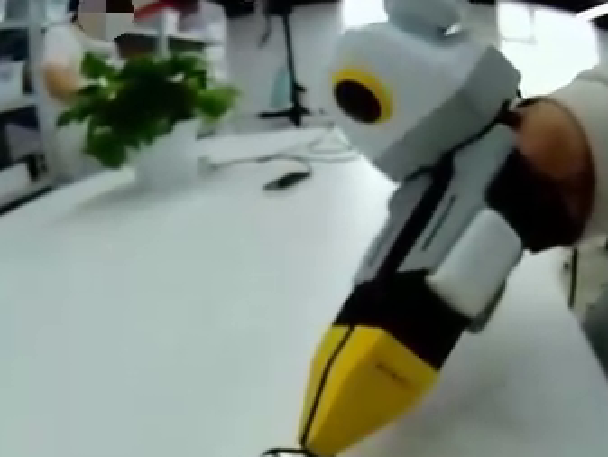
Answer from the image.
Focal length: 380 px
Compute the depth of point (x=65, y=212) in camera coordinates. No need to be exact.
It's 71 cm away.

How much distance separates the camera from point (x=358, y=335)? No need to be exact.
About 12 cm.

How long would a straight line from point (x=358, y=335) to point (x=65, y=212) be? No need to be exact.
79 cm or so.

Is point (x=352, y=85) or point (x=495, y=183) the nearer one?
It looks like point (x=495, y=183) is nearer.

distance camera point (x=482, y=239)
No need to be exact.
Roughly 11 cm.

